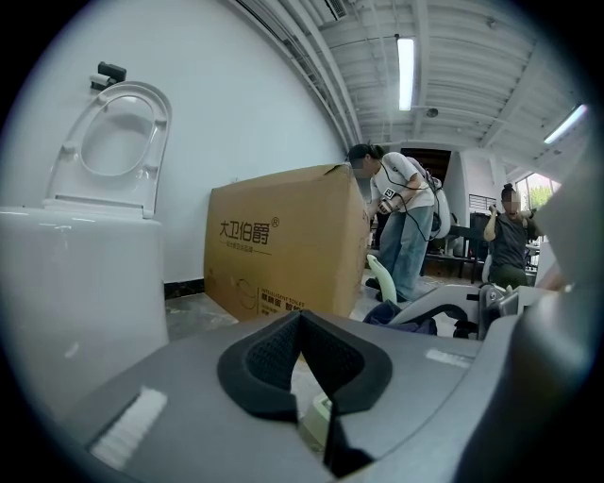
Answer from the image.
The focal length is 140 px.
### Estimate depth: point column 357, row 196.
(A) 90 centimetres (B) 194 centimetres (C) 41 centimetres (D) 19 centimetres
(C) 41 centimetres

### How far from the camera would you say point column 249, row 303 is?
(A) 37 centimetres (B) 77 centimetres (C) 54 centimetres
(C) 54 centimetres

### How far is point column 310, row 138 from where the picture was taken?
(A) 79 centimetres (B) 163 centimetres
(B) 163 centimetres

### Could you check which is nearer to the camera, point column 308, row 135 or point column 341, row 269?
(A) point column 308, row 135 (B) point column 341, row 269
(B) point column 341, row 269

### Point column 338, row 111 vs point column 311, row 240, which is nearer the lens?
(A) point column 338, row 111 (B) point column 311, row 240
(B) point column 311, row 240

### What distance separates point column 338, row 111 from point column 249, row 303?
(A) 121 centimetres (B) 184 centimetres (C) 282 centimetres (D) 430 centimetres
(C) 282 centimetres

